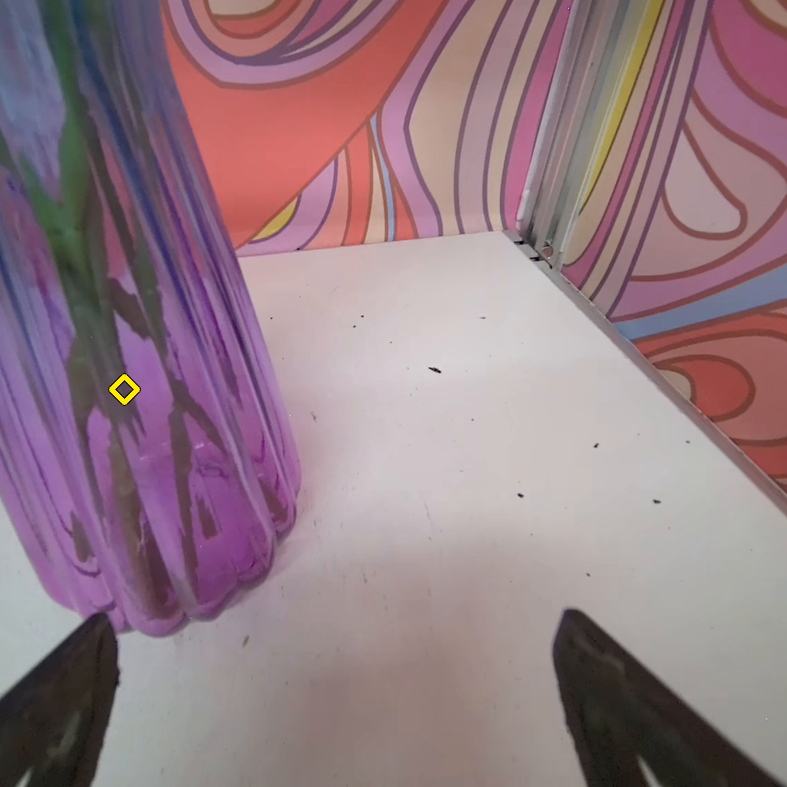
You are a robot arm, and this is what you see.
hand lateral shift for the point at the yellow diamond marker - 4.9 centimeters to the left
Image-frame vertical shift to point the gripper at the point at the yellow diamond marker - up
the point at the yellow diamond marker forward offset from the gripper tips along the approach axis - 3.9 centimeters
